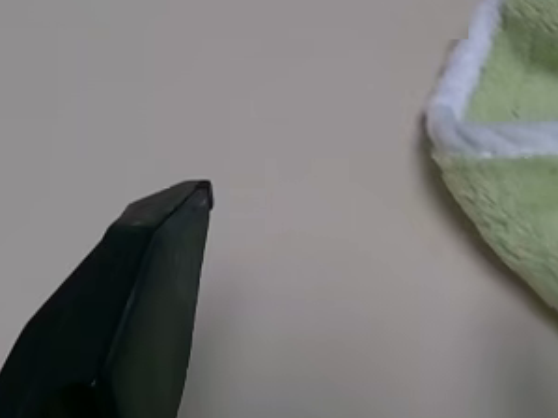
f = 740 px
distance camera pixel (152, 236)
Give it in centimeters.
9.8
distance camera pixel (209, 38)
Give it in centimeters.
25.3
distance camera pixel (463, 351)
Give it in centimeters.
17.8
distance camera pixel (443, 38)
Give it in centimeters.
23.2
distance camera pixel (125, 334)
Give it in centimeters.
8.4
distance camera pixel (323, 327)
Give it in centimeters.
18.8
